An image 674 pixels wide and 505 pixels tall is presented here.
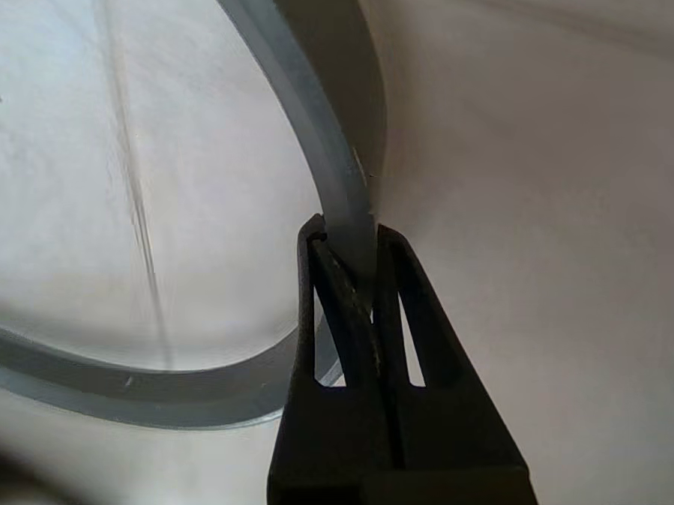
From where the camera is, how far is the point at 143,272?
179mm

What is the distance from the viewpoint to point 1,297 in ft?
0.67

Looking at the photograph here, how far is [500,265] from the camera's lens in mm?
160

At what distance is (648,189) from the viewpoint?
0.437 ft

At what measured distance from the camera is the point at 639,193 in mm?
134

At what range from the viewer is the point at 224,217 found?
6.17 inches

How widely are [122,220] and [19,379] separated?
0.12 meters

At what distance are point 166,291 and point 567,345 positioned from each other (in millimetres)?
156

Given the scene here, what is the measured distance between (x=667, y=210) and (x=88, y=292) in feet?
0.67

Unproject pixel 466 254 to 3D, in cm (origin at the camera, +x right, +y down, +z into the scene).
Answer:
(4.1, 0.1, 15.8)

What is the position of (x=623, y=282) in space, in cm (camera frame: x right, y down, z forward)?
(9.2, 1.0, 15.8)

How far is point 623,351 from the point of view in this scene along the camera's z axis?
18.5 cm

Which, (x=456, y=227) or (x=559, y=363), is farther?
(x=559, y=363)

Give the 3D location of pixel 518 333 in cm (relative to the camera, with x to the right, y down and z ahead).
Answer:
(6.8, 3.1, 18.5)

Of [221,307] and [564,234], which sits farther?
[221,307]

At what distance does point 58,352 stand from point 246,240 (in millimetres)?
131

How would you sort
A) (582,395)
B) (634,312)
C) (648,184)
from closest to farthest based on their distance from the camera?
(648,184) < (634,312) < (582,395)

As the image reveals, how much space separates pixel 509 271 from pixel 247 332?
0.10 meters

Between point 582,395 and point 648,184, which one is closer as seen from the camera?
point 648,184

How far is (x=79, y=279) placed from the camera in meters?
0.19

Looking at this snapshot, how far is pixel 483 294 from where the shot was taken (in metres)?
0.17

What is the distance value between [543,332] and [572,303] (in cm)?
1.9

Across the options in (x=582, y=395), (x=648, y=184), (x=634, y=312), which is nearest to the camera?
(x=648, y=184)
